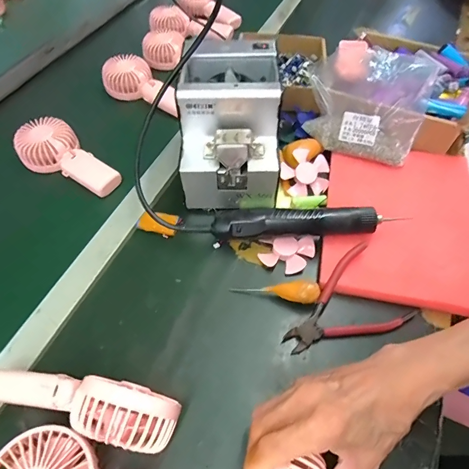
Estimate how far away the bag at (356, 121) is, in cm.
53.4
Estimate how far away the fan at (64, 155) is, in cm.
53.1
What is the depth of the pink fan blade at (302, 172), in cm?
51.4
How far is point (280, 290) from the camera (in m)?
0.41
